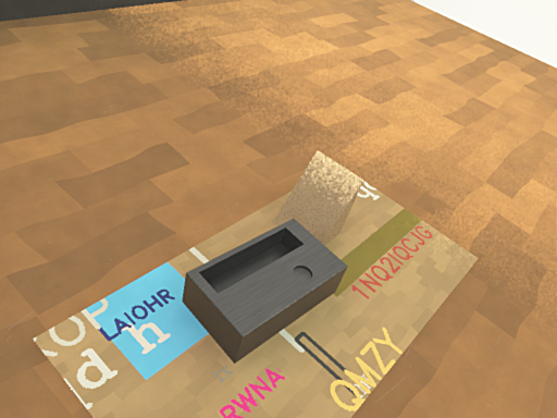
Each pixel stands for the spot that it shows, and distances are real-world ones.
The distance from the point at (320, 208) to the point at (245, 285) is 5.4 inches.
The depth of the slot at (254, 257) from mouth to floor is 0.8 inches.
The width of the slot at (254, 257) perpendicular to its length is 1.0 inches.
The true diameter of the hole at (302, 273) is 0.7 inches.
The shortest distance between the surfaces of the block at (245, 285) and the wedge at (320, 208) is 0.6 inches.
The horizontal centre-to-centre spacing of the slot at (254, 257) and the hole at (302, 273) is 1.7 inches.
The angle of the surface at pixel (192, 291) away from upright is 0 degrees.
